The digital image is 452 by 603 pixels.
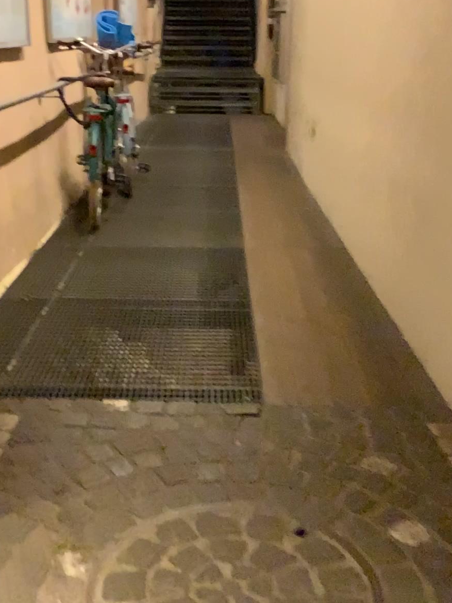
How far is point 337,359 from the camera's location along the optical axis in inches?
126

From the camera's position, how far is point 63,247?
4752mm

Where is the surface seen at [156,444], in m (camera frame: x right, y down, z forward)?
(-0.21, 0.44, 2.54)

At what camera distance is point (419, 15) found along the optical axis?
3.28 metres

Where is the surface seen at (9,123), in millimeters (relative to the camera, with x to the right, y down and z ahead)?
(-1131, -931, 4236)

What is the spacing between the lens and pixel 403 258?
351 cm

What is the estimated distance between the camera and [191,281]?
414cm

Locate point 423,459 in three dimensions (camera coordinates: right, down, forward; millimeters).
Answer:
(584, 469, 2471)

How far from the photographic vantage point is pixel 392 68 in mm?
3765

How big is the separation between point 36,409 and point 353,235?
2484 millimetres

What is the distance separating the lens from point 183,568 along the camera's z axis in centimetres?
195

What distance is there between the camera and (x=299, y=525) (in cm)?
213

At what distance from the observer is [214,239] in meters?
4.96

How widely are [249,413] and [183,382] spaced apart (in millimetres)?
333

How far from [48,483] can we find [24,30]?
120 inches

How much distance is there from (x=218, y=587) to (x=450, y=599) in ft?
1.71
